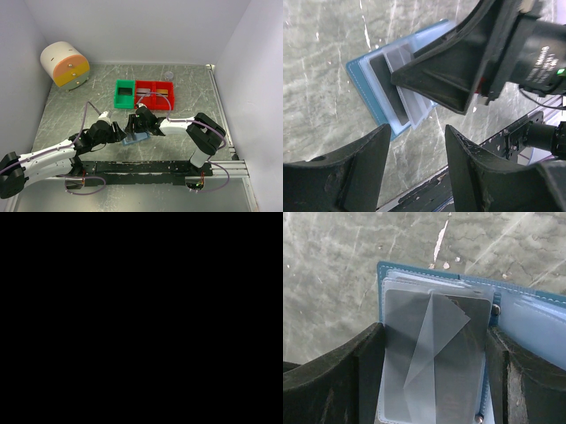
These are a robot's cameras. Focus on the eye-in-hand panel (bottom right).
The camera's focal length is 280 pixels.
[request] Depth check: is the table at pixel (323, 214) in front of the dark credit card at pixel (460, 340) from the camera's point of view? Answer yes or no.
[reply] no
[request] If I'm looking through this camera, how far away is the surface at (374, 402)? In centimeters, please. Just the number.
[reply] 12.6
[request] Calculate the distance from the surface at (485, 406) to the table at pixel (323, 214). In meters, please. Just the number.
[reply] 0.180
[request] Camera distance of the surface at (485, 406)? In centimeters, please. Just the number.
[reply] 16.4
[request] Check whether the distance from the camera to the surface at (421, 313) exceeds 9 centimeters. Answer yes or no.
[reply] yes
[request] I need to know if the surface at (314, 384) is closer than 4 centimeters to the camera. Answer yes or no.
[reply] no
